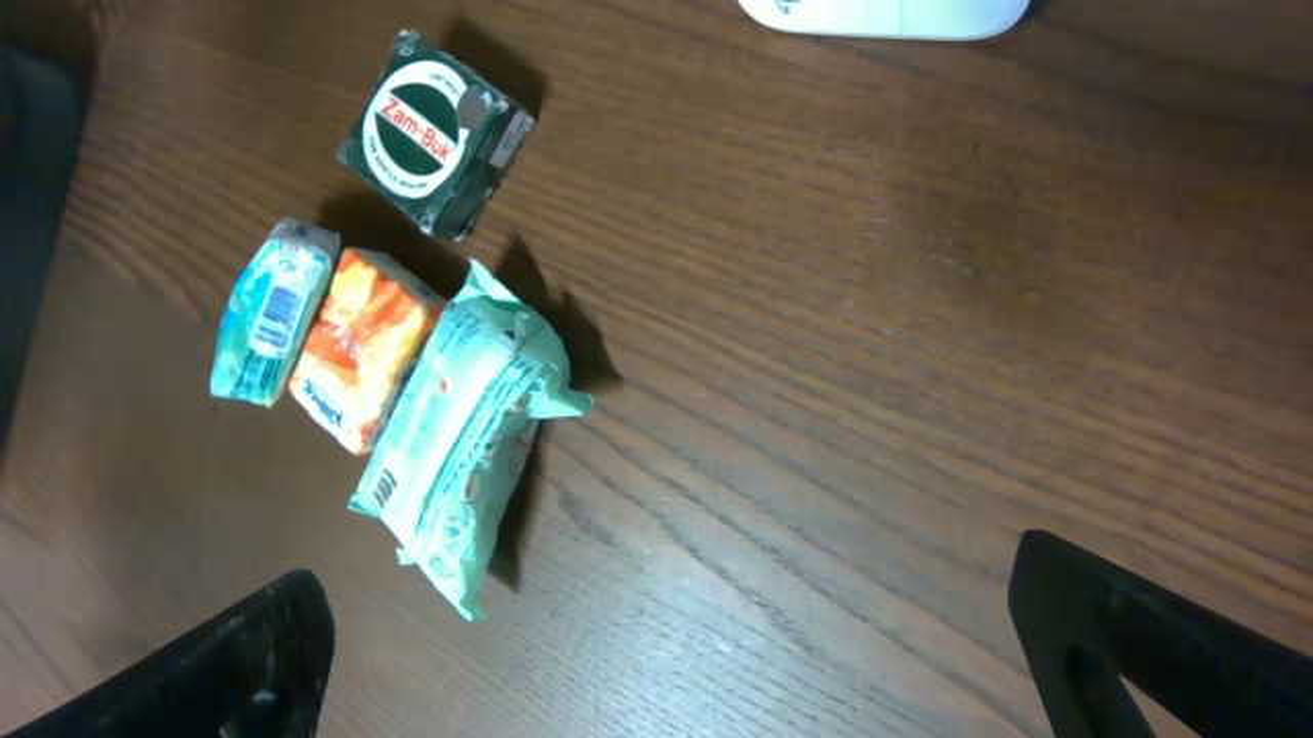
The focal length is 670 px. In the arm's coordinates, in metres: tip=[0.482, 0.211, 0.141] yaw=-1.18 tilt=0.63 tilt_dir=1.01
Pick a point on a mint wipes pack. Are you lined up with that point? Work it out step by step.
Mint wipes pack: pixel (489, 380)
Going straight down, the gripper lands at: (816, 494)
Offset right in the picture ~ -0.112 m
Offset up in the picture ~ 0.038 m
Picture right, in the arm's axes = (cos(yaw), sin(yaw)) = (cos(-1.18), sin(-1.18)) = (0.381, -0.925)
Picture up, in the arm's axes = (-sin(yaw), cos(yaw)) = (0.925, 0.381)
Move = offset right * picture right + offset up * picture up = -0.112 * (0.381, -0.925) + 0.038 * (0.925, 0.381) = (-0.008, 0.118) m
Goal = tip + move = (0.482, 0.211) + (-0.008, 0.118) = (0.474, 0.329) m
Length of the move = sqrt((-0.008)**2 + 0.118**2) = 0.118 m
Lined up (within 0.02 m)? 0.118 >= 0.02, so no
